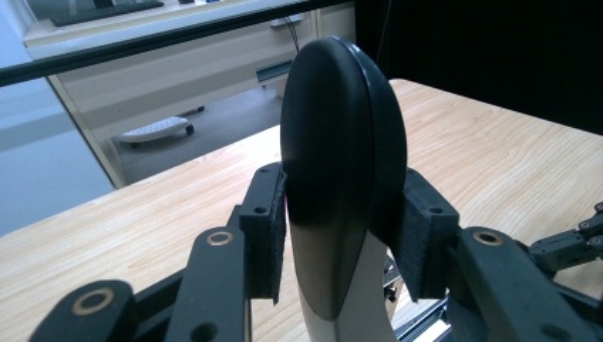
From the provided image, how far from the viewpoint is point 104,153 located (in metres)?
1.324

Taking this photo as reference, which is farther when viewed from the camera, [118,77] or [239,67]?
[239,67]

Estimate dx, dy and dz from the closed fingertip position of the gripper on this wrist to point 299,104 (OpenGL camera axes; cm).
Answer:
(-1.1, 2.7, 1.4)

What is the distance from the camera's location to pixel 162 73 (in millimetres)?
1306

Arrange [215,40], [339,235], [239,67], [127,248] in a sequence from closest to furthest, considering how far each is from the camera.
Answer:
[339,235]
[127,248]
[215,40]
[239,67]

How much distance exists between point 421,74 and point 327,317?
1.559 m

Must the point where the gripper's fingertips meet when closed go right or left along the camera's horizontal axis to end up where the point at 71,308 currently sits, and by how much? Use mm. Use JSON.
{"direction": "left", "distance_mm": 50}

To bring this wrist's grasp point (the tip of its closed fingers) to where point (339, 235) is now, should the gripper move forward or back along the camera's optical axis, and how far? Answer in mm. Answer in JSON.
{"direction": "back", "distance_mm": 30}

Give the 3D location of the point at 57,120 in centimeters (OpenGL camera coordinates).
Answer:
(-89.9, 18.3, -112.9)

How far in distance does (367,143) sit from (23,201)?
1542 millimetres

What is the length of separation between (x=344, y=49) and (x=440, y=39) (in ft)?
4.766

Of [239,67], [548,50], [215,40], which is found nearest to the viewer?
[548,50]

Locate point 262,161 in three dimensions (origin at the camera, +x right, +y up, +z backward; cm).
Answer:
(-6.2, 1.3, -50.1)

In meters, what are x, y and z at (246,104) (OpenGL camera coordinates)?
(-0.375, 0.455, -2.153)

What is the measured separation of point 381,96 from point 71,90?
4.601ft

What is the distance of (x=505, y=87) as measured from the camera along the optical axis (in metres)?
1.175

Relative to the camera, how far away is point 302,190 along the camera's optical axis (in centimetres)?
9.8

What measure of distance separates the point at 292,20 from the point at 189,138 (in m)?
0.896

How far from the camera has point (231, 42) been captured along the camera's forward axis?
1.394 meters

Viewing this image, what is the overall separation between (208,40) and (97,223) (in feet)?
3.679

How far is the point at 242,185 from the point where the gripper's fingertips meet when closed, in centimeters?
35.8

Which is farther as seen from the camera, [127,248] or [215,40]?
[215,40]

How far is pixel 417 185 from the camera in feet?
0.289

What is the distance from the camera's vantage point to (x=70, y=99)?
3.762 feet

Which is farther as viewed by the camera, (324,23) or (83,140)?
(324,23)

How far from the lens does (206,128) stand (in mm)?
1920

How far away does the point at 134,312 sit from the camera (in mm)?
59
